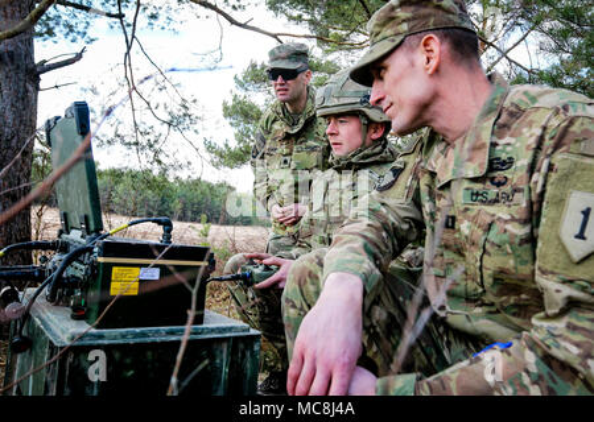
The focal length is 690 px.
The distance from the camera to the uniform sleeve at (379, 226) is 1.67 m.
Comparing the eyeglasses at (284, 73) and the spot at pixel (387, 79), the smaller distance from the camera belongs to the spot at pixel (387, 79).
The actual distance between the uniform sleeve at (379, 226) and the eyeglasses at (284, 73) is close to 1.51 m.
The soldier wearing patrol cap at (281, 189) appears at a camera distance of 3.05 m.
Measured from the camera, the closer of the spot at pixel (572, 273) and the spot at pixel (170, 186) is the spot at pixel (572, 273).
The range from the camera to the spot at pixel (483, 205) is 1.54 m.
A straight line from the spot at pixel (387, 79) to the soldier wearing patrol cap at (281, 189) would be 1.44 m long.
